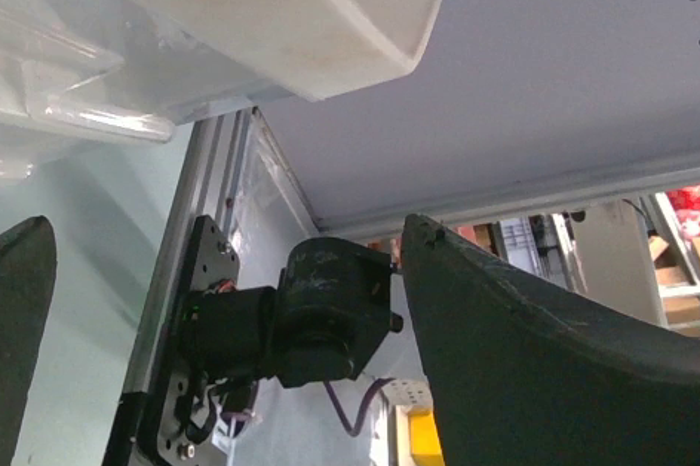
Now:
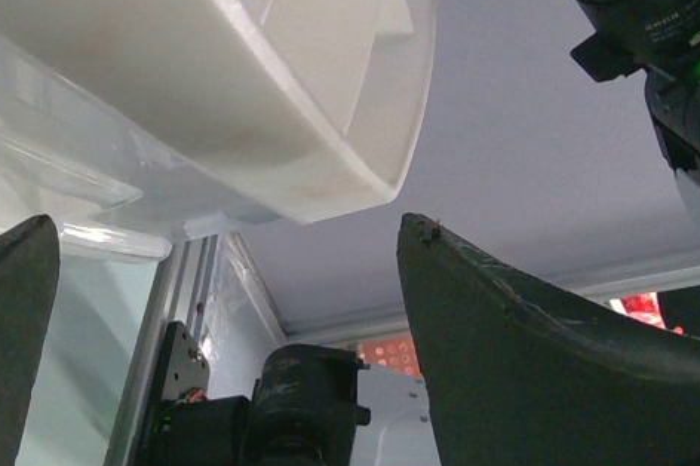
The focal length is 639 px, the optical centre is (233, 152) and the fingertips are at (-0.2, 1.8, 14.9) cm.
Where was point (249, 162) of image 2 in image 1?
[233, 15]
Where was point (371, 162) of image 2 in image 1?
[383, 27]
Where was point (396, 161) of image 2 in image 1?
[414, 28]
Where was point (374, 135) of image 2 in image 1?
out of view
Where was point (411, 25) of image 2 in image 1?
out of view
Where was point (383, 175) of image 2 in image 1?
[399, 43]
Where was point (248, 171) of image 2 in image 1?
[233, 26]
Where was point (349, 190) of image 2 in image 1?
[358, 57]
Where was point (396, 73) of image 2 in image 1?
out of view
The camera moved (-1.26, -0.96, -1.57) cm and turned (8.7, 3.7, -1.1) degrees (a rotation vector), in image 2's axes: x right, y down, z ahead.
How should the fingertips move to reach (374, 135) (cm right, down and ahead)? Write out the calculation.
Same point in image 1: out of view, so can't triangulate
Depth by eye ≈ 18.9 cm
Right of the camera = (x - centre x) × depth / focal length = (374 - 233) × 18.9 / 639 = 4.2 cm
Down from the camera = (y - centre y) × depth / focal length = (135 - 152) × 18.9 / 639 = -0.5 cm
Offset = (right, down, depth) - fingertips = (4.2, -0.5, 18.9) - (-0.2, 1.8, 14.9) = (4.4, -2.3, 4.0) cm
Would closing now pinch that exact spot? no
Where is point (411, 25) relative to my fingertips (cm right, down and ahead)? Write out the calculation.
Same point in image 1: out of view, so can't triangulate
Depth by eye ≈ 21.5 cm
Right of the camera = (x - centre x) × depth / focal length = (411 - 233) × 21.5 / 639 = 6.0 cm
Down from the camera = (y - centre y) × depth / focal length = (25 - 152) × 21.5 / 639 = -4.3 cm
Offset = (right, down, depth) - fingertips = (6.0, -4.3, 21.5) - (-0.2, 1.8, 14.9) = (6.2, -6.1, 6.6) cm
Would closing now pinch that exact spot? no
